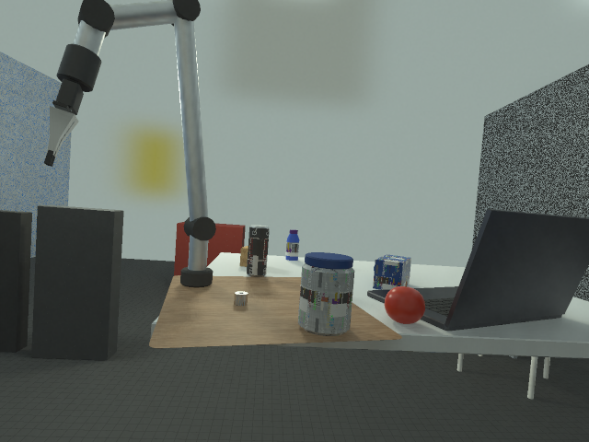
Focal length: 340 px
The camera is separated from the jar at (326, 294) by 51.4 centimeters.
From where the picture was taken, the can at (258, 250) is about 89.5 centimeters away.
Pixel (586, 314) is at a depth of 76.7 centimeters.
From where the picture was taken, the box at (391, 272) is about 84.9 centimeters away.
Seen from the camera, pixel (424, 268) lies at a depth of 126.1 centimeters.
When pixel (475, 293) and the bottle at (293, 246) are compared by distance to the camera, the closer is pixel (475, 293).
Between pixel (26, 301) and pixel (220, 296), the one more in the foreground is pixel (220, 296).
